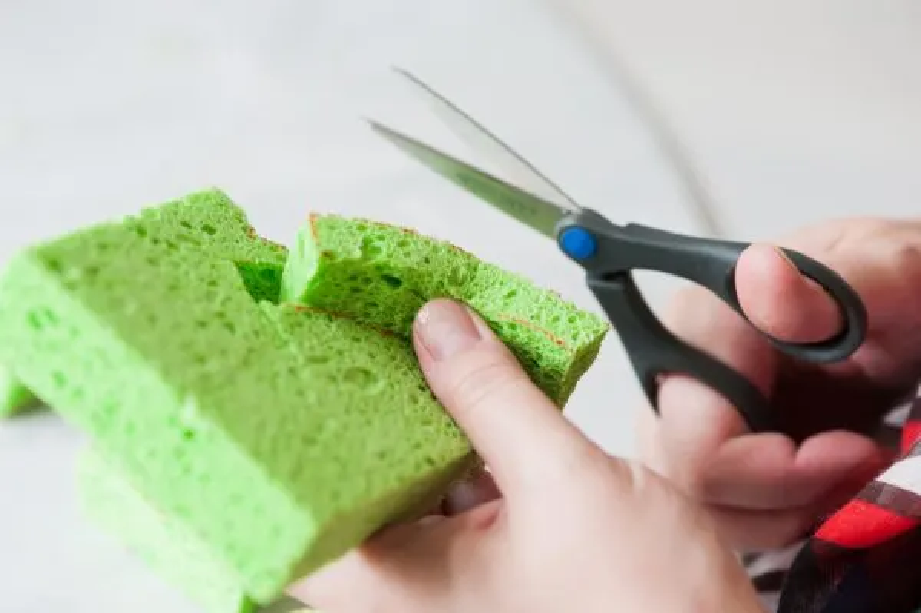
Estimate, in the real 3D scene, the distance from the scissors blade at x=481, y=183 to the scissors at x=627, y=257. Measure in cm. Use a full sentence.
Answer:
The vector from the scissors blade at x=481, y=183 to the scissors at x=627, y=257 has a length of 6 cm.
